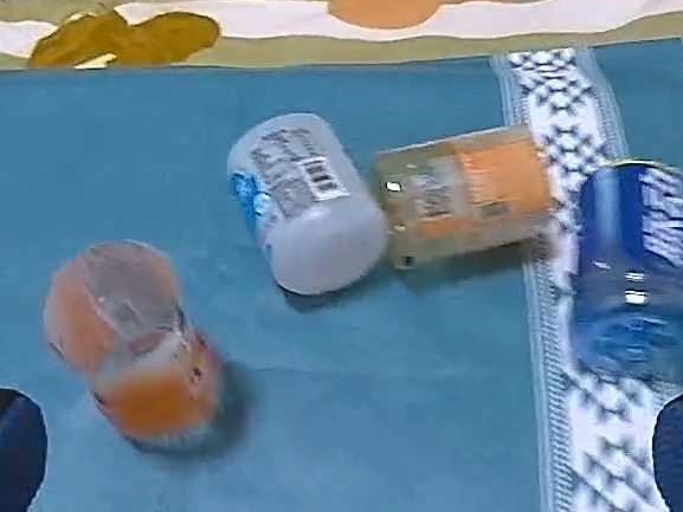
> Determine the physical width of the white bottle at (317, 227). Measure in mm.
57 mm.
